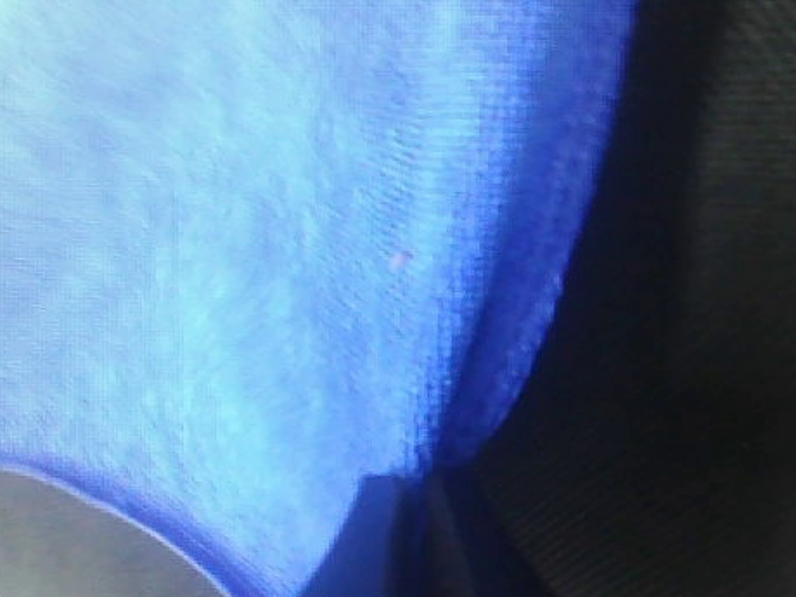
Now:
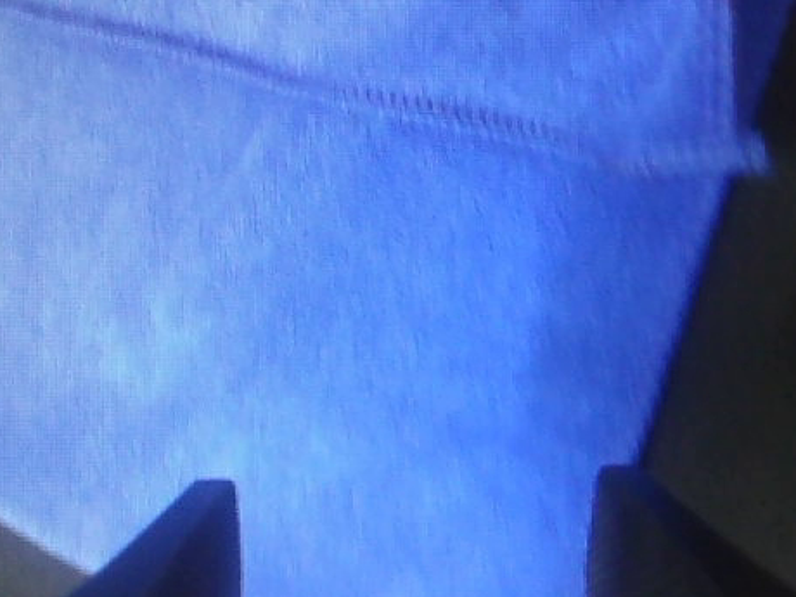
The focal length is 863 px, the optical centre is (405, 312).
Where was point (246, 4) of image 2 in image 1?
out of view
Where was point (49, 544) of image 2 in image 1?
out of view
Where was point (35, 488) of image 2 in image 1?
out of view
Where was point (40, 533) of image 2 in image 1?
out of view
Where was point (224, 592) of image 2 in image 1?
on the gripper
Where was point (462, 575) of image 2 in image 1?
out of view
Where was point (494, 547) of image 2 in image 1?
out of view
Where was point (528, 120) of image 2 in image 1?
out of view
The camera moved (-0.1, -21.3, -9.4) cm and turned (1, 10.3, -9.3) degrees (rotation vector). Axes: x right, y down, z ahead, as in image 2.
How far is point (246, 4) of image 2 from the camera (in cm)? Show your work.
In image 1: out of view, so can't triangulate
Depth ≈ 20.5 cm
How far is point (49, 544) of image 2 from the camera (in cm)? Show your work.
In image 1: out of view, so can't triangulate
Depth ≈ 27.8 cm
